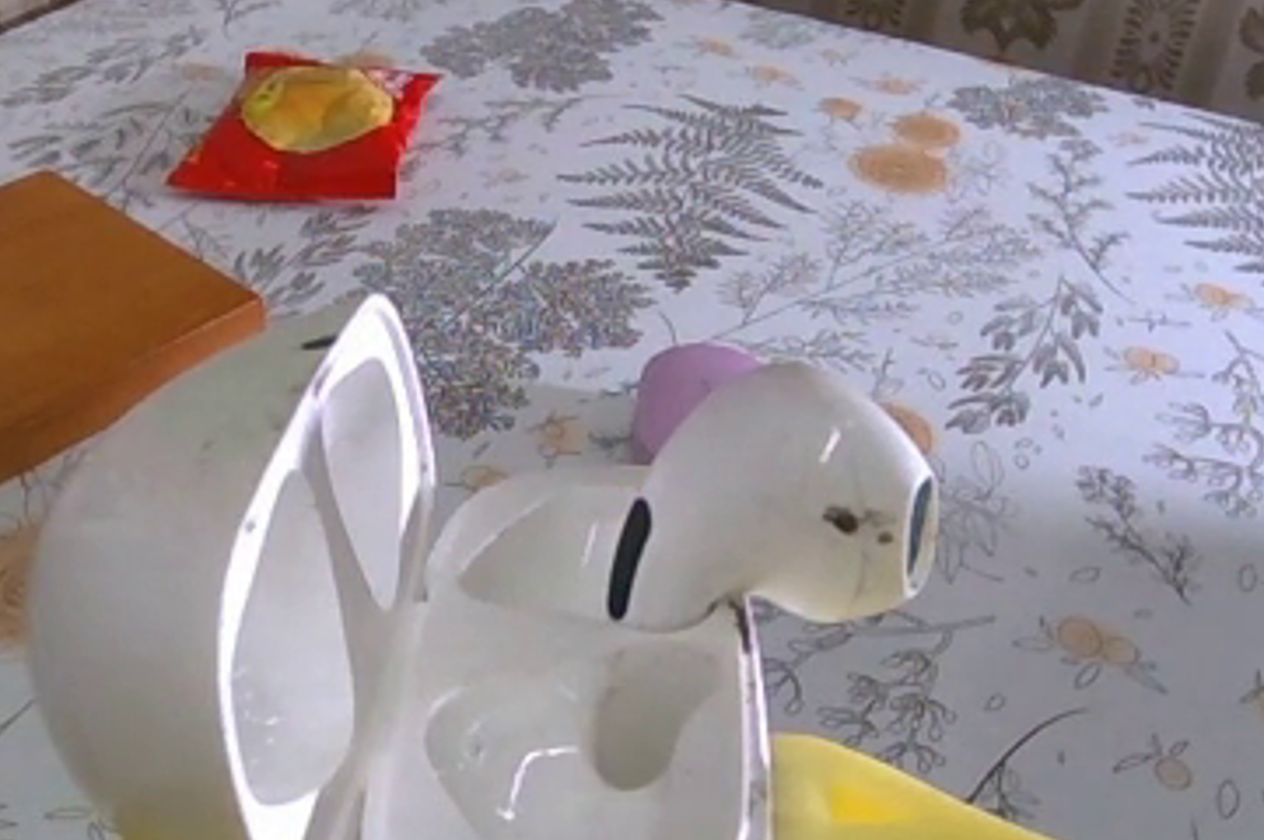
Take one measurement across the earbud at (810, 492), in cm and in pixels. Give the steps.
Physical size ≈ 1.9 cm
Opposite edges: (634, 500), (931, 488)
Apparent size = sqrt((931 - 634)^2 + (500 - 488)^2) = 297 px
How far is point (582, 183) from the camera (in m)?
0.54
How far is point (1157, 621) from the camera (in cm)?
35.7
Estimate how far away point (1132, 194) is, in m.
0.55
